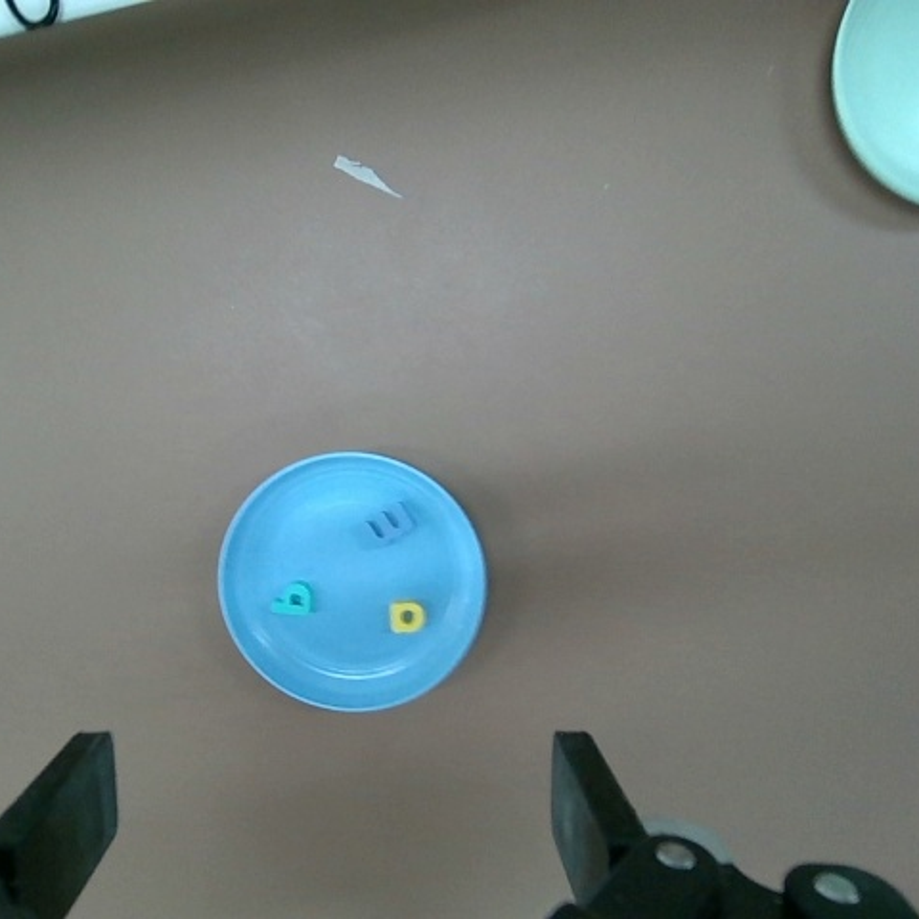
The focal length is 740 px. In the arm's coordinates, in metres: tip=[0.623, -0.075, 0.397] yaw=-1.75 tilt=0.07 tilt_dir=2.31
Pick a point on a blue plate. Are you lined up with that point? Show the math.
Blue plate: at (353, 582)
Spot straight below the gripper: (392, 476)
Error right in the image ≈ -0.032 m
Error up in the image ≈ -0.084 m
Image right, in the arm's axes = (cos(yaw), sin(yaw)) = (cos(-1.75), sin(-1.75)) = (-0.178, -0.984)
Image up, in the arm's axes = (-sin(yaw), cos(yaw)) = (0.984, -0.178)
Move = error right × image right + error up × image up = -0.032 × (-0.178, -0.984) + (-0.084) × (0.984, -0.178) = (-0.077, 0.046) m
Goal = tip + move = (0.623, -0.075) + (-0.077, 0.046) = (0.546, -0.029) m
Length of the move = √((-0.077)² + 0.046²) = 0.090 m
Lined up (within 0.02 m)? 0.090 ≥ 0.02, so no
